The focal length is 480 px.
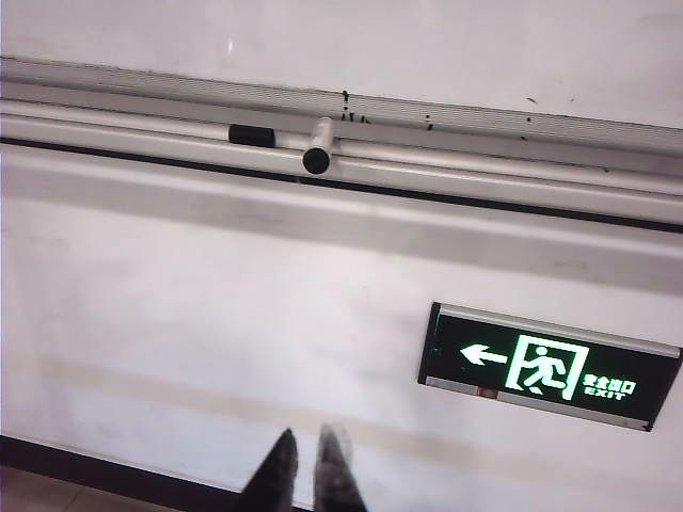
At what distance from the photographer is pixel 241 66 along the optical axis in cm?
37.4

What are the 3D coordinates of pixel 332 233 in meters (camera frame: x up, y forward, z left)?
(0.018, 0.415, 0.013)

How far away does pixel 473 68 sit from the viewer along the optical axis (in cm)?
34.1

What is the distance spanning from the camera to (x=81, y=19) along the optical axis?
382 millimetres

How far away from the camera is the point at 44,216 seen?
0.469 m

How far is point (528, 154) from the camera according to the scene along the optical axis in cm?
35.7

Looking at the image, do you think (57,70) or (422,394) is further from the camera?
(422,394)

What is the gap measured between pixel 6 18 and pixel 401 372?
459 millimetres

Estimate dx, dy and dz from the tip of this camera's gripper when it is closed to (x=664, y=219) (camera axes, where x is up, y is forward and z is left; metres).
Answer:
(0.058, 0.197, -0.199)

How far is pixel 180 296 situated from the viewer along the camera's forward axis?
485 millimetres

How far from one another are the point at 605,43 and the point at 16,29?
449 millimetres

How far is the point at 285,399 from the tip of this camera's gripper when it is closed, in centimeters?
44.6

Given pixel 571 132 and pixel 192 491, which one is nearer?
pixel 571 132

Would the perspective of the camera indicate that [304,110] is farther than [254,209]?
No

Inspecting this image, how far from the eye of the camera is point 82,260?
1.596ft

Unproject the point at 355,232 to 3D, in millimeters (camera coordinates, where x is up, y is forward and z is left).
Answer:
(19, 410, -7)

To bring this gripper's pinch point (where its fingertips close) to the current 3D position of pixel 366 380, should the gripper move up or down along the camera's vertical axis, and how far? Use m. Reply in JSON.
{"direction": "down", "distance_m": 0.089}

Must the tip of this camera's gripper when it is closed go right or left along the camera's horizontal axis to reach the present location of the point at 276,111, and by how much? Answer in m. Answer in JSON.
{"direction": "left", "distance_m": 0.046}

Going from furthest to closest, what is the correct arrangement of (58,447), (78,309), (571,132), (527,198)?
(58,447) > (78,309) > (571,132) > (527,198)

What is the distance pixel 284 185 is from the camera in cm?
40.0

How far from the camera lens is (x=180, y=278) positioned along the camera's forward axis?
1.551ft

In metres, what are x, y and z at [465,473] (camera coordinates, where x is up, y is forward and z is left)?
(-0.233, 0.521, -0.126)

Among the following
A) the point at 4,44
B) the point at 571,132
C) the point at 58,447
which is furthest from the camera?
the point at 58,447

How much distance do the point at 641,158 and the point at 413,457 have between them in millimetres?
365

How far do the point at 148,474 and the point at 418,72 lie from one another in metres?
0.621

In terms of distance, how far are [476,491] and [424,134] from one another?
0.393 metres

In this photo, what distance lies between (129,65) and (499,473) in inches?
20.45
